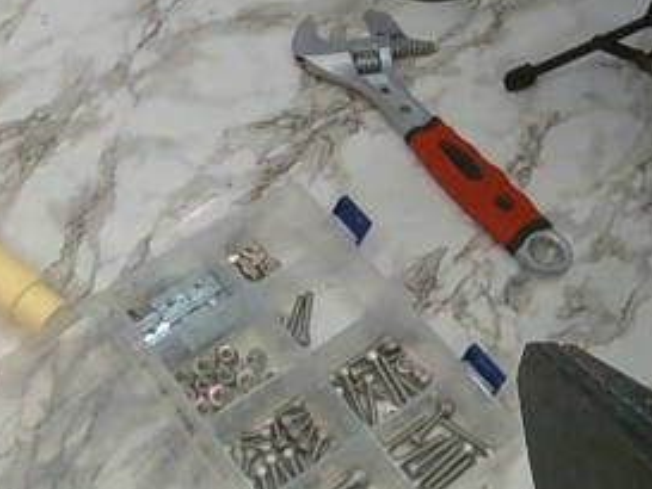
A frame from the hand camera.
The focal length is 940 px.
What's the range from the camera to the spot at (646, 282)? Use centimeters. 58.1
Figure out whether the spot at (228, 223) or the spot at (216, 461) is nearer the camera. spot at (216, 461)
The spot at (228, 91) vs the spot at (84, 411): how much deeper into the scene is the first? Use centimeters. 13.4
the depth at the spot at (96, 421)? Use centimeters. 50.5
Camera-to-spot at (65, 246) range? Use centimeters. 56.6
